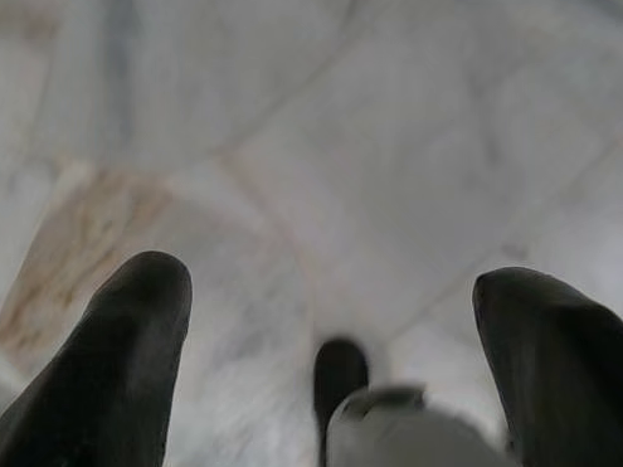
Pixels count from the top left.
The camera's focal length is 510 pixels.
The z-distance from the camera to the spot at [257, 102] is 25.1 inches.
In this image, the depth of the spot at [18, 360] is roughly 24.6 inches.
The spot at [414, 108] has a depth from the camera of 25.3 inches.
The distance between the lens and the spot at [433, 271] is 25.0 inches.
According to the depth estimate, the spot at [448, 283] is 25.1 inches from the camera.
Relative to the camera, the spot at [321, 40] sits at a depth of 25.3 inches.
